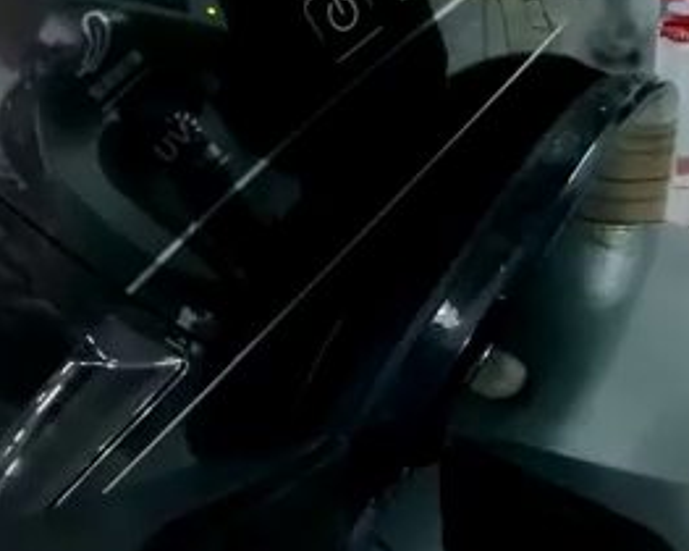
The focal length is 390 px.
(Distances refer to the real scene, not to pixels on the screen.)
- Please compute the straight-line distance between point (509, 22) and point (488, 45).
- From point (509, 22) to point (488, 45) it is 1.4 cm.
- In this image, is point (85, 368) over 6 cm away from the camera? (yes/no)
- Yes.
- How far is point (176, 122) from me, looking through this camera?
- Along the camera's viewing axis, point (176, 122) is 7.6 cm out.
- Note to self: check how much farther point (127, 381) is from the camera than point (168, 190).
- Seen from the camera, point (127, 381) lies further off than point (168, 190) by about 2.2 cm.
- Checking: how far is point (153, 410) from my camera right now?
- The camera's distance to point (153, 410) comes out to 11.9 cm.
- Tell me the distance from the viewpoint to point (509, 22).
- Measured from the camera, point (509, 22) is 11.3 cm away.
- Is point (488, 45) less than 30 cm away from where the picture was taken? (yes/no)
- Yes.
